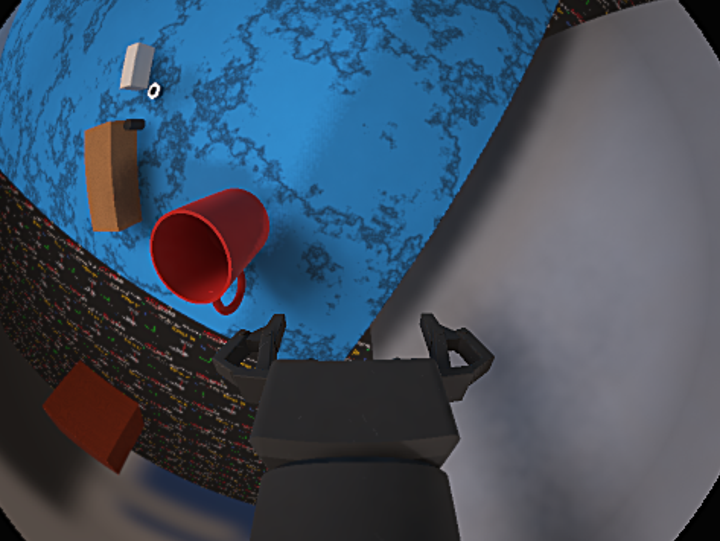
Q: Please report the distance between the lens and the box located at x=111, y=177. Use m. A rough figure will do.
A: The camera is 0.20m from the box located at x=111, y=177.
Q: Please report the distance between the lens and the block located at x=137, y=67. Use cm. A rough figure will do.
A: It's 17cm away.
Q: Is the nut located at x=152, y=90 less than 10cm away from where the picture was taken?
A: nope
